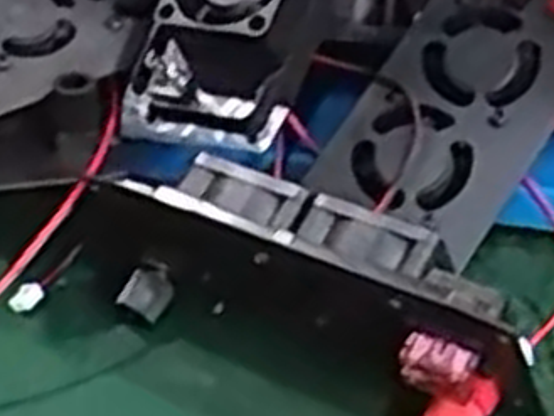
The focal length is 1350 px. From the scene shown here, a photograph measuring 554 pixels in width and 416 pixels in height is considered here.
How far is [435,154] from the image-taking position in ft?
1.385

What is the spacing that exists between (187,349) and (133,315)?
2.0 cm

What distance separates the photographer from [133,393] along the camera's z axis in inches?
15.10

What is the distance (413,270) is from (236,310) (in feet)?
0.243

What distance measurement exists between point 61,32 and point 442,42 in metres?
0.122

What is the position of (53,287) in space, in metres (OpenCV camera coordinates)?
(-0.070, 0.025, 0.424)

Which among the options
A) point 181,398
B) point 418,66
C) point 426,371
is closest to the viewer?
point 426,371

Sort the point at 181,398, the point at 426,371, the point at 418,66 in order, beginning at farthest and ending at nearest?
1. the point at 418,66
2. the point at 181,398
3. the point at 426,371

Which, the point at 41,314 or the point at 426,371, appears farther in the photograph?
the point at 41,314

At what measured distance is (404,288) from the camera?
1.121ft

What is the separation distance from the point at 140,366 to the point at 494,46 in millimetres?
150

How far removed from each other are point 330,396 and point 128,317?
0.223 ft

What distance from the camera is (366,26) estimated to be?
47.0 cm

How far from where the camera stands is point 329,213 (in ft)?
1.187

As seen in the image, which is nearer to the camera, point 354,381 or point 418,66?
point 354,381

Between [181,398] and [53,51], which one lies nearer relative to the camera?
[181,398]

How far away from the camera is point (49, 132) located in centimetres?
41.1

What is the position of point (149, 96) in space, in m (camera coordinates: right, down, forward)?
(-0.040, -0.034, 0.421)

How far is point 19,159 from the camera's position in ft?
1.336

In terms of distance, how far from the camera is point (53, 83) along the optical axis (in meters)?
0.411

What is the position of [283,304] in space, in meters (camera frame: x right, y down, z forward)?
(0.002, 0.028, 0.398)

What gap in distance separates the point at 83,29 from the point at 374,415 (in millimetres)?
159

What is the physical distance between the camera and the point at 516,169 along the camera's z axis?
42.1cm
